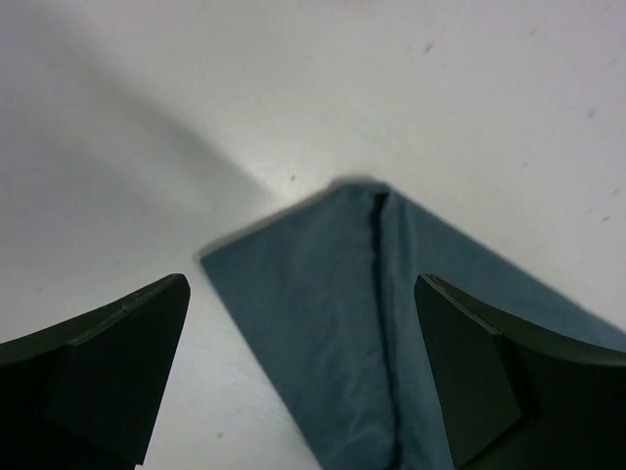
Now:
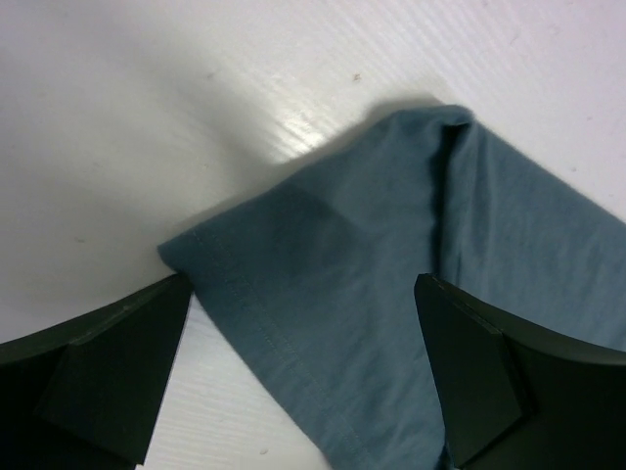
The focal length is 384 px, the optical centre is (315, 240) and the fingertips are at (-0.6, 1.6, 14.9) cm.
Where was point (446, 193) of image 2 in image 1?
[380, 237]
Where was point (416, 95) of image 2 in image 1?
[360, 173]
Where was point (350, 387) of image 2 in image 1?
[320, 373]
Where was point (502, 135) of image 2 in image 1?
[416, 200]
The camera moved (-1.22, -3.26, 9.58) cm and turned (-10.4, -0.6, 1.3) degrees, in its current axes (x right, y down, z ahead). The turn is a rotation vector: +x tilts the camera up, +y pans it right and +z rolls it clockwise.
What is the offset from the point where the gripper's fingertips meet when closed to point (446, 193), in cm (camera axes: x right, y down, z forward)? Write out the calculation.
Same point in image 1: (380, 237)
Lens distortion: small
Without the rotation = (380, 237) rotated by (10.4, 0.6, -1.3) degrees = (385, 165)
Shift in x = 385 - 446 = -61 px
Pixels from centre = 385 - 315 = 70 px
Depth = (focal length · move right - pixels from centre · move ahead) / shift = (384 · (-1.22) - 70 · 9.58) / (-61) = (-468.48 - 670.6) / (-61) = -1139.08 / (-61) = 18.7 cm
Right of the camera = (x - centre x) · depth / focal length = (446 - 315) · 18.7 / 384 = 6.4 cm
Down from the camera = (y - centre y) · depth / focal length = (193 - 240) · 18.7 / 384 = -2.3 cm
Offset = (right, down, depth) - fingertips = (6.4, -2.3, 18.7) - (-0.6, 1.6, 14.9) = (7.0, -3.9, 3.8) cm
Is that point where the fingertips would close? no
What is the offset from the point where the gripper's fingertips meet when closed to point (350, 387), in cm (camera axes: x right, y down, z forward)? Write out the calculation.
Same point in image 1: (320, 373)
Lens distortion: small
Without the rotation = (320, 373) rotated by (10.4, 0.6, -1.3) degrees = (326, 299)
Shift in y = 299 - 387 = -88 px
Pixels from centre = 299 - 240 = 59 px
Depth = (focal length · move down - pixels from centre · move ahead) / shift = (384 · (-3.26) - 59 · 9.58) / (-88) = (-1251.84 - 565.22) / (-88) = -1817.06 / (-88) = 20.6 cm
Right of the camera = (x - centre x) · depth / focal length = (350 - 315) · 20.6 / 384 = 1.9 cm
Down from the camera = (y - centre y) · depth / focal length = (387 - 240) · 20.6 / 384 = 7.9 cm
Offset = (right, down, depth) - fingertips = (1.9, 7.9, 20.6) - (-0.6, 1.6, 14.9) = (2.5, 6.3, 5.7) cm
Is that point where the fingertips would close? no
